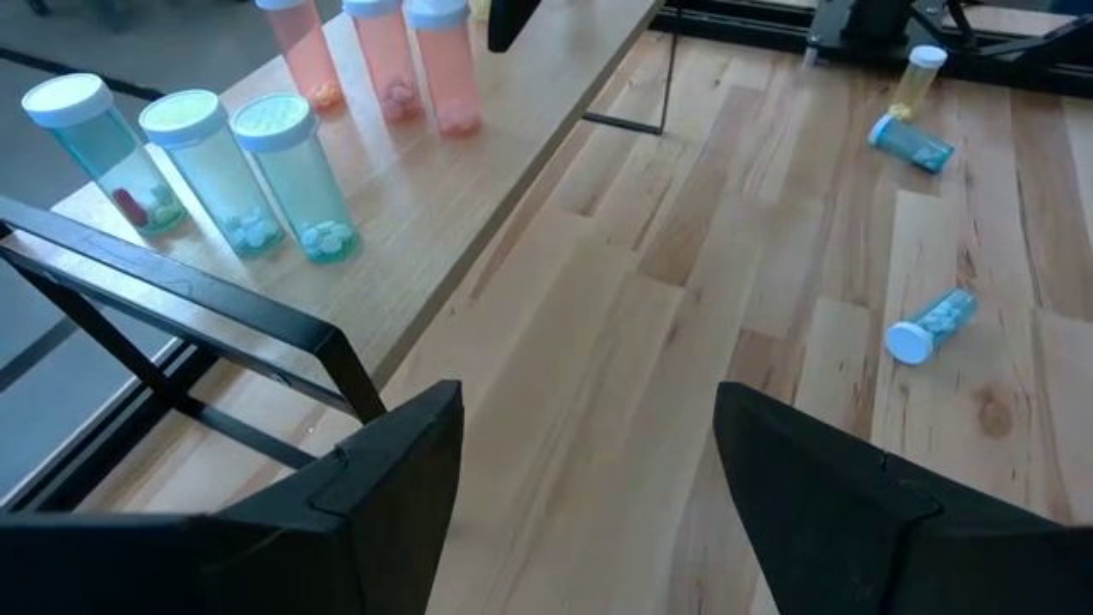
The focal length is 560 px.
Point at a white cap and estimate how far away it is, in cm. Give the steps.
Position in the image: (275, 122)
Endpoints: (236, 135), (310, 111)
Size in the image = sqrt((310 - 236)**2 + (135 - 111)**2) = 78 px
Real size ~ 2.6 cm
Depth = focal length * real size / size in the image = 560 * 2.6 / 78 = 18.7 cm
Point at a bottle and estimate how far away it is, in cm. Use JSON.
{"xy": [70, 101], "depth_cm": 19.6}
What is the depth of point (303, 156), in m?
0.199
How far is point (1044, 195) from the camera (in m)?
0.444
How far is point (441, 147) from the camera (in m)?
0.270
